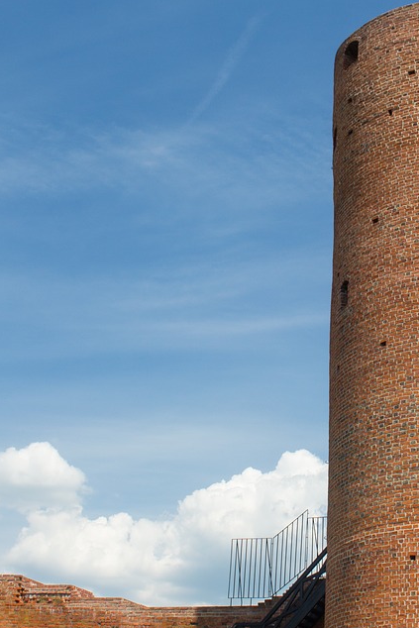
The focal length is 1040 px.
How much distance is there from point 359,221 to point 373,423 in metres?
3.28

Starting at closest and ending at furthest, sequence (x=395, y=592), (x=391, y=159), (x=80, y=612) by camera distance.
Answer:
(x=395, y=592) → (x=391, y=159) → (x=80, y=612)

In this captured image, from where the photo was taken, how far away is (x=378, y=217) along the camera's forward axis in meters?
15.3

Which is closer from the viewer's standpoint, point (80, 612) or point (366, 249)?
point (366, 249)

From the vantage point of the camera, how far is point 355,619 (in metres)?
13.5

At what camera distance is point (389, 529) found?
13.4m

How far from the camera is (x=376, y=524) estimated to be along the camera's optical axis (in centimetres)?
1360

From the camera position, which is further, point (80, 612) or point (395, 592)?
point (80, 612)

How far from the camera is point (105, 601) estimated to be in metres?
19.8

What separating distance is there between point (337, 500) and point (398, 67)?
6.75m

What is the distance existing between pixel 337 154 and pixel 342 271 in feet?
7.61

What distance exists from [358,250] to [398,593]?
200 inches

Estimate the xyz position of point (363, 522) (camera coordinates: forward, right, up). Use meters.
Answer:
(13.82, 2.04, -2.76)

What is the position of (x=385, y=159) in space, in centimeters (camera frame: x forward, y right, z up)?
(1556, 267, 234)

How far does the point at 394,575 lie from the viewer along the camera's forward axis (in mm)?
13168

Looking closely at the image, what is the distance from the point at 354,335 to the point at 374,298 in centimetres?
63

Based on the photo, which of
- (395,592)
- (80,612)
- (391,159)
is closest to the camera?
(395,592)

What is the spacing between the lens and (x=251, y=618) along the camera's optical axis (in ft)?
60.4

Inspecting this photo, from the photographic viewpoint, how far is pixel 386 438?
13.9 metres

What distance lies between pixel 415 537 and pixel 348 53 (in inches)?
329

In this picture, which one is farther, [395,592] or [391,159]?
[391,159]

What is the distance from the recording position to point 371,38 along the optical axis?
16.7 m

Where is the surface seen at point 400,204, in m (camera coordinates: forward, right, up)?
(15.08, 2.81, 1.61)
